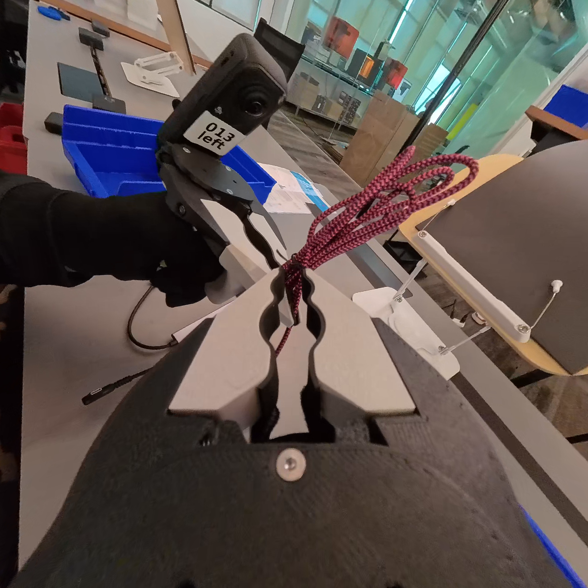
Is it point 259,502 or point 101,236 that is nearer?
point 259,502

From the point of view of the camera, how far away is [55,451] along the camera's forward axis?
212 millimetres

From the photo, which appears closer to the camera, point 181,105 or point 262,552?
point 262,552

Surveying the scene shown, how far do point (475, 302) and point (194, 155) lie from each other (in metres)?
0.403

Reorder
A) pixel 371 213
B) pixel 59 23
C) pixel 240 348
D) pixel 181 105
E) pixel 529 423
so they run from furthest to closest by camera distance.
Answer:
pixel 59 23 → pixel 529 423 → pixel 181 105 → pixel 371 213 → pixel 240 348

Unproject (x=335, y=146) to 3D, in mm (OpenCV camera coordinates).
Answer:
(648, -2306, 3849)

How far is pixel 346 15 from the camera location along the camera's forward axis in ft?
13.358

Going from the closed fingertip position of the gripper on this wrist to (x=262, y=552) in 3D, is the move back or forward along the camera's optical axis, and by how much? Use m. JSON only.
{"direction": "back", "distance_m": 0.113}

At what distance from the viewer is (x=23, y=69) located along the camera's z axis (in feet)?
5.111

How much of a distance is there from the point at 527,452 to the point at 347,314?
0.572 m

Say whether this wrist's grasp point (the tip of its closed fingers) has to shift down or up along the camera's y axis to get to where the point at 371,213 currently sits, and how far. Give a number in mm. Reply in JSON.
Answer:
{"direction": "up", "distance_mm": 30}

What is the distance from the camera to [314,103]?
471.1 centimetres

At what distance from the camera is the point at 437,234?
0.417m

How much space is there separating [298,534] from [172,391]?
0.147ft

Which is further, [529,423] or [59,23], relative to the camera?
[59,23]

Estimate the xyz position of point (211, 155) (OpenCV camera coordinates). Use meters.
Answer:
(-0.071, -0.119, 0.212)

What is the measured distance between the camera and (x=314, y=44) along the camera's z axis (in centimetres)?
416.7

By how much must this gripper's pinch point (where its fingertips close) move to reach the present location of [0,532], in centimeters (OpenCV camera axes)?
(-24.1, 21.0, 4.9)

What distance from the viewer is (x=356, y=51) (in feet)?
14.351

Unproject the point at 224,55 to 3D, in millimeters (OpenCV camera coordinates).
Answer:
(-44, -150, 155)

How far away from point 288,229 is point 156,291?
1.143 ft

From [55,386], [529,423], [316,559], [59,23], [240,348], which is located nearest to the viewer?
[316,559]

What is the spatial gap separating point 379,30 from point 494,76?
2.140m

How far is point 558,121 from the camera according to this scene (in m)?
1.123

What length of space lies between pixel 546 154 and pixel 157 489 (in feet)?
2.164

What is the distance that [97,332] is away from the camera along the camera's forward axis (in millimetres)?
285

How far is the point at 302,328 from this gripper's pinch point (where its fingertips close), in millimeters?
270
